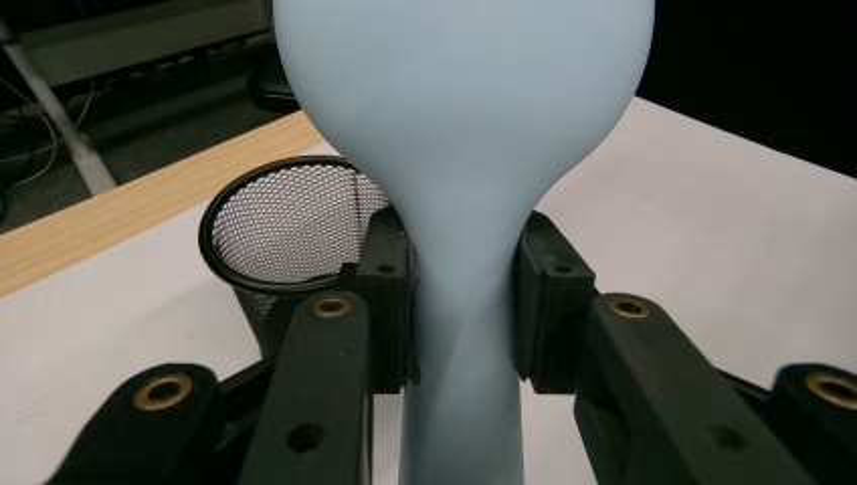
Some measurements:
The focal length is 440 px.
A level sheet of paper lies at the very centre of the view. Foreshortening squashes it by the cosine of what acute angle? 43 deg
